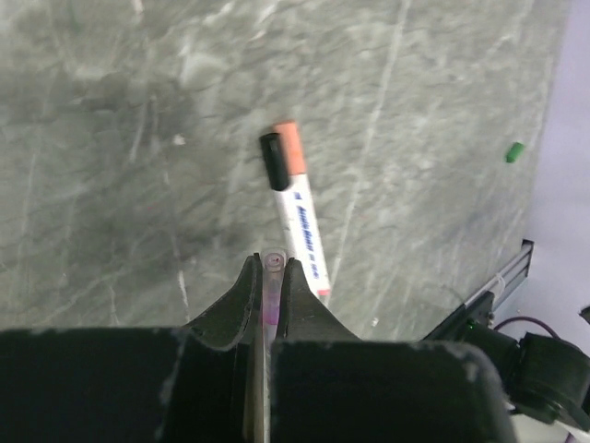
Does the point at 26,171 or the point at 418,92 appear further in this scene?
the point at 418,92

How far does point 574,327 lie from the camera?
0.638 meters

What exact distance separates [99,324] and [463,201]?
1.225 ft

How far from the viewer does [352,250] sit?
0.915ft

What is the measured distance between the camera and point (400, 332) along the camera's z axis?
0.373 meters

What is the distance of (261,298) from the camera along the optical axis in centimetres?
10.0

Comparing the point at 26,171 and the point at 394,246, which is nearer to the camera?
the point at 26,171

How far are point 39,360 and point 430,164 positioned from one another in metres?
0.340

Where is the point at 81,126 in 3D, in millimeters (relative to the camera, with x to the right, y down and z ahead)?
(-82, -38, 138)

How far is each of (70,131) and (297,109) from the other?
0.386 feet

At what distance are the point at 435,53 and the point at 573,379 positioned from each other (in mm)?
356

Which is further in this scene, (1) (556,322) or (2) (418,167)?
(1) (556,322)

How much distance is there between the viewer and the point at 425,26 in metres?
0.274

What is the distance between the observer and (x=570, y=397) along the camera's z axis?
1.196 feet

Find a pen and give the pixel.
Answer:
[275,263]

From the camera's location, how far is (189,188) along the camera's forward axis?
175 mm

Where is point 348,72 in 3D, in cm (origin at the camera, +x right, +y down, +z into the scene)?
(3.5, -9.7, 23.0)

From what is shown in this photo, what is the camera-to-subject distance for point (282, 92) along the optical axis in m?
0.199
